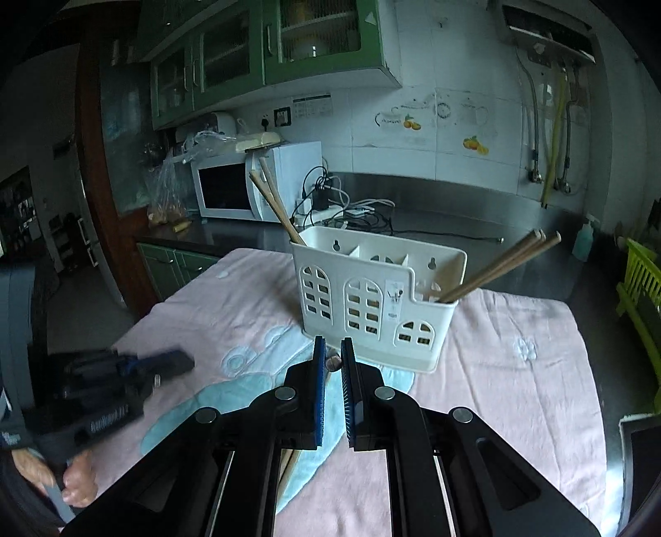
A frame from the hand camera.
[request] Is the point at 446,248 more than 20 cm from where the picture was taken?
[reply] Yes
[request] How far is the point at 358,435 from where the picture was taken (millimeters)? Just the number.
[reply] 67
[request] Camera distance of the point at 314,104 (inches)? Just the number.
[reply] 33.9
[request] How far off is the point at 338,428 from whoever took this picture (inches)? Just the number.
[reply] 9.3
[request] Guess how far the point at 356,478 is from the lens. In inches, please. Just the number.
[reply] 7.3
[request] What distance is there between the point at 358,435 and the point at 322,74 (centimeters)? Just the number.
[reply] 78.8
